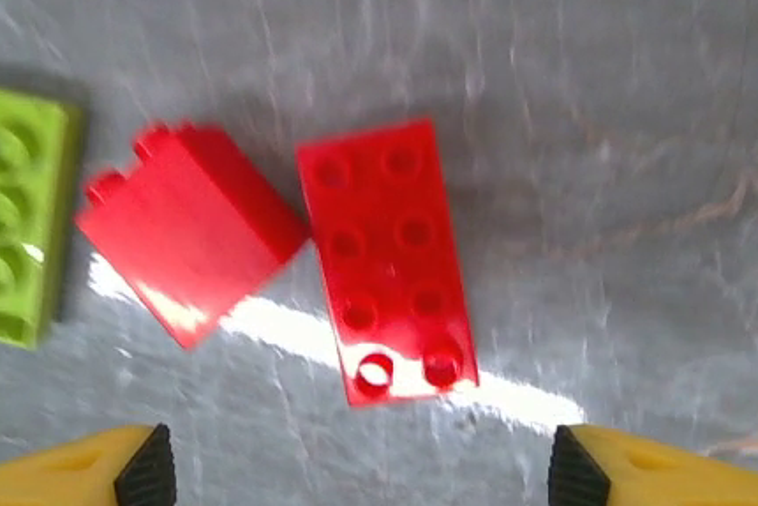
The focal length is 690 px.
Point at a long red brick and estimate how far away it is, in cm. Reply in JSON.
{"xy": [386, 260], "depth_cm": 15.7}
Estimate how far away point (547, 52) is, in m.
0.165
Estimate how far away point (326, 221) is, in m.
0.157
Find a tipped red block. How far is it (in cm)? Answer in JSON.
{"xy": [193, 230], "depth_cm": 15.0}
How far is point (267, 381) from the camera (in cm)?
18.6
